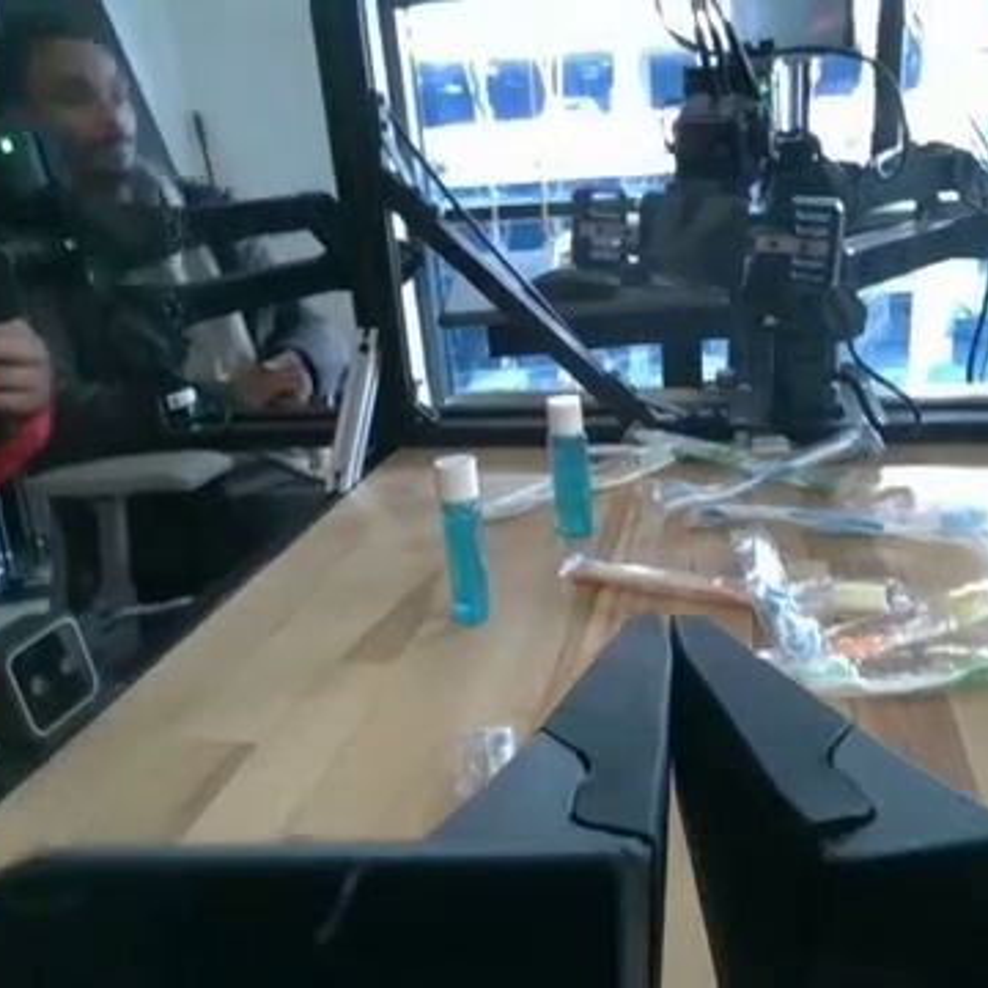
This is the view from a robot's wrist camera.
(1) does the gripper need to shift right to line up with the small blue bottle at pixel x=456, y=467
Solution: No
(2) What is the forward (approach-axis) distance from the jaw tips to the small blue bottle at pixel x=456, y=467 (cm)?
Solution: About 35.1 centimeters
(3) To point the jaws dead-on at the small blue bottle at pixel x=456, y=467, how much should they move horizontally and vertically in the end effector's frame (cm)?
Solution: Left 8.4 centimeters, down 9.8 centimeters
